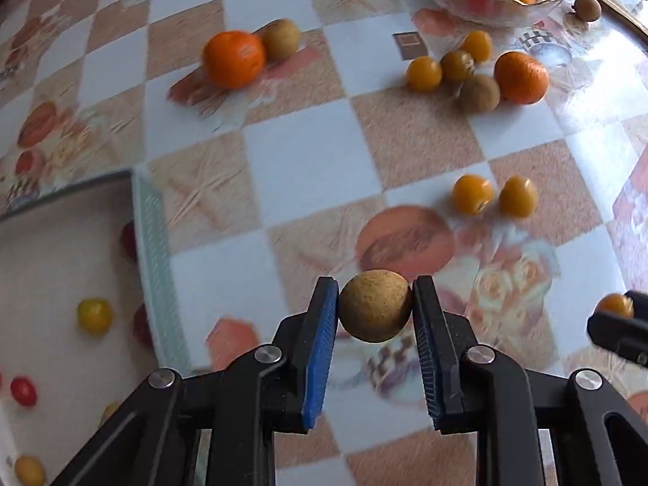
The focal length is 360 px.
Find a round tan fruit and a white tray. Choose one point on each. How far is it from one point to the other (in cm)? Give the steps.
Round tan fruit: at (375, 306), depth ≈ 11.0 cm
White tray: at (146, 216), depth ≈ 15.1 cm
Difference across the image ≈ 11.7 cm
Depth difference = 15.1 − 11.0 = 4.1 cm
Distance = √(difference across the image² + depth difference²) = √(11.7² + 4.1²) = 12.4 cm
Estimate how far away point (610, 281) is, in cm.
18.8
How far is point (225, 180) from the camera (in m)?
0.189
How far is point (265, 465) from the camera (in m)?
0.048
